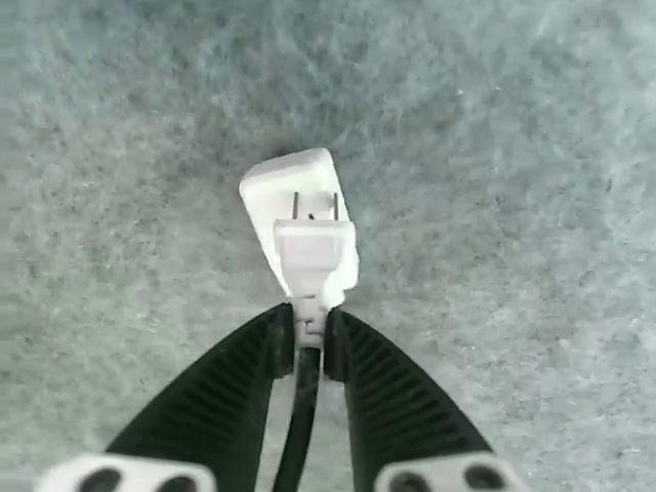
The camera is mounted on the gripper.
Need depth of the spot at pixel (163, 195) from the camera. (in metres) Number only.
0.173
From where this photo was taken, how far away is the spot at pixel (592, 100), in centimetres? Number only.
14.5
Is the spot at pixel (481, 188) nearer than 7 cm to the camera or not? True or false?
false
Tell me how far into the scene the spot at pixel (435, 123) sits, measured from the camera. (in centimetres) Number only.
15.3
